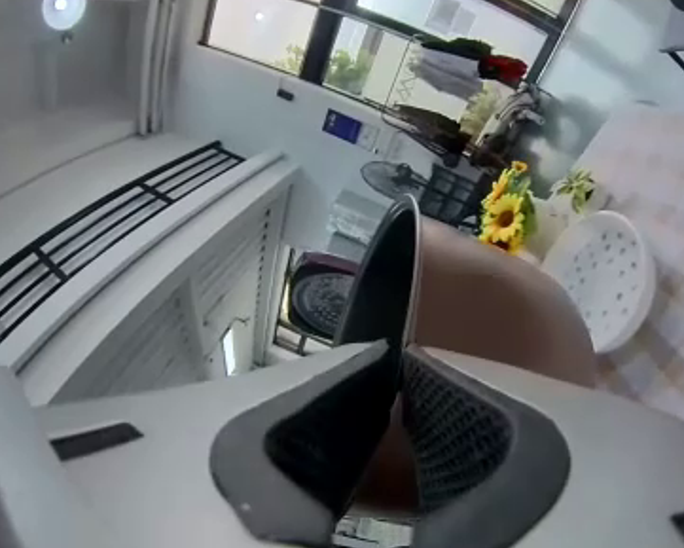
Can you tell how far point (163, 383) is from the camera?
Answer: ~3.15 metres
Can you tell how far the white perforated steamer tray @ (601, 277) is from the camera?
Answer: ~0.32 metres
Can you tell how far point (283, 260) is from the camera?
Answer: ~4.94 metres
